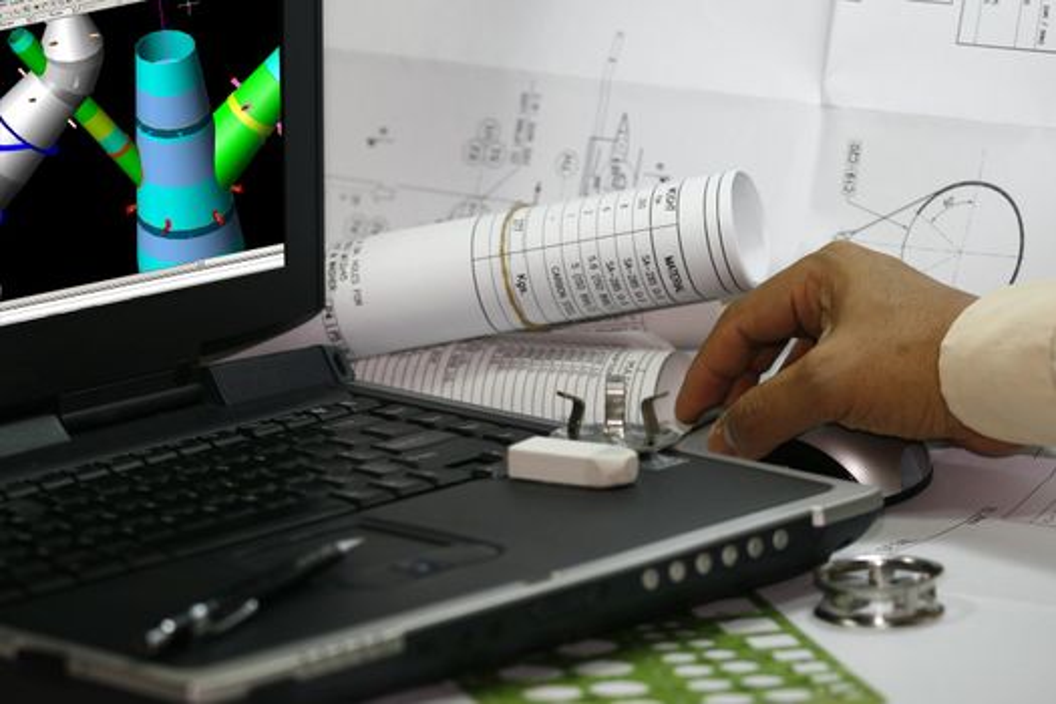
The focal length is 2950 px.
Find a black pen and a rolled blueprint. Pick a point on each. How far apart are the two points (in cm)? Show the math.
Black pen: pixel (242, 598), depth ≈ 125.6 cm
Rolled blueprint: pixel (550, 264), depth ≈ 175.8 cm
Difference across the image ≈ 20.7 cm
Depth difference = 175.8 − 125.6 = 50.2 cm
Total distance = √(difference across the image² + depth difference²) = √(20.7² + 50.2²) = 54.3 cm
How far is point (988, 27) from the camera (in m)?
1.851
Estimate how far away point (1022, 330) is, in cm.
156.3
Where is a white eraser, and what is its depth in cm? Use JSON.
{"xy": [572, 463], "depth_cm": 143.5}
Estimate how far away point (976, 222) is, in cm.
185.3
